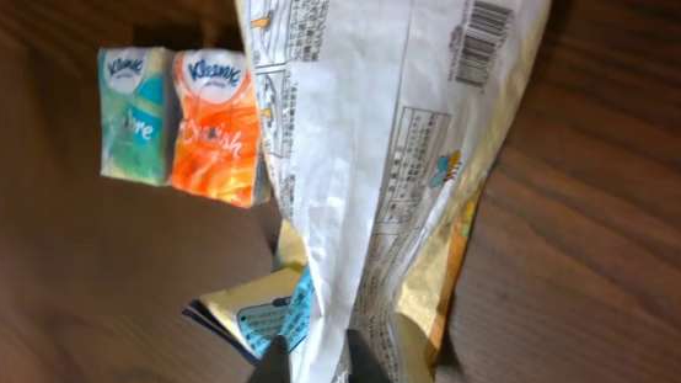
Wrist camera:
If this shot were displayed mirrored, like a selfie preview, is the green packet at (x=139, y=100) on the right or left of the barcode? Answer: Right
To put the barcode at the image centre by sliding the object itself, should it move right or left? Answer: Left
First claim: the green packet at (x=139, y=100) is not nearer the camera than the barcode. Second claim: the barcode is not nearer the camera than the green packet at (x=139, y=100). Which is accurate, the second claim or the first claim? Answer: The first claim
